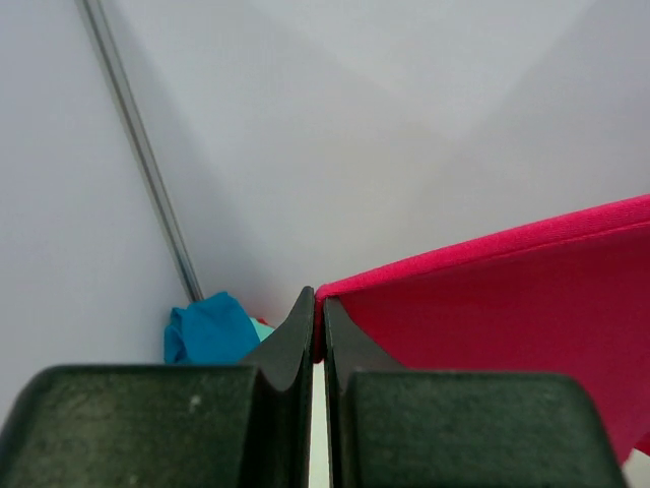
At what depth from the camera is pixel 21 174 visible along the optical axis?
450 mm

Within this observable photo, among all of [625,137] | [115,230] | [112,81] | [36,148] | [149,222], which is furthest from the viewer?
[625,137]

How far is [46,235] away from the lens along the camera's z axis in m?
0.474

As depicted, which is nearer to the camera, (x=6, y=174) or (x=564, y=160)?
(x=6, y=174)

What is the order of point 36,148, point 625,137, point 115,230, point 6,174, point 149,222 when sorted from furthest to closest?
point 625,137 > point 149,222 > point 115,230 > point 36,148 > point 6,174

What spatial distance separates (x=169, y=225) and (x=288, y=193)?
0.266 m

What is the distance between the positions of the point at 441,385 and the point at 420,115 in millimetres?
845

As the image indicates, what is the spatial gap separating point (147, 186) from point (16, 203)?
0.370m

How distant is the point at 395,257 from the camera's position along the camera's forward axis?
96.8cm

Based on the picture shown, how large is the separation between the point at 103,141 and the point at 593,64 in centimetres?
93.5

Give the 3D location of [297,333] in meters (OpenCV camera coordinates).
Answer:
(-0.007, 0.021, 0.097)

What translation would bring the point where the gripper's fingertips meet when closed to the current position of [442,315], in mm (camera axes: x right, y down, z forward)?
(50, 9, 9)

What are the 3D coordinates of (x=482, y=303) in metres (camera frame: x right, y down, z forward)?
(0.063, 0.023, 0.159)

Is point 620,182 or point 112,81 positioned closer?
point 112,81

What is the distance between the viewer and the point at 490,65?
2.546ft

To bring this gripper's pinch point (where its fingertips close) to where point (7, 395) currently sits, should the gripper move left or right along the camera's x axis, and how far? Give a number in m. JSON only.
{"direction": "left", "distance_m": 0.307}

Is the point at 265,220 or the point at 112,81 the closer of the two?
the point at 112,81

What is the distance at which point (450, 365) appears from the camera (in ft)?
0.568

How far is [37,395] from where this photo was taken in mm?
32

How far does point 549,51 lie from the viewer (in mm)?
774

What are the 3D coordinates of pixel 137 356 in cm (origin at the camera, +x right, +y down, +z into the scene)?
(-30.9, 18.1, 65.0)

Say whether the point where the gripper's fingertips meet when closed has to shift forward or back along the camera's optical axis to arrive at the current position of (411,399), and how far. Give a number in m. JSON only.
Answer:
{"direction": "back", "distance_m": 0.117}

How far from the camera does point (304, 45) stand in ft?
2.385

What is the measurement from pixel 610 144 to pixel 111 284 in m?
1.044

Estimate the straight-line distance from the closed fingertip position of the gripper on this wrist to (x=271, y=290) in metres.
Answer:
0.845

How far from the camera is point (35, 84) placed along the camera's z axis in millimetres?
498

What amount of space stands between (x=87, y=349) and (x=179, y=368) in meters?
0.585
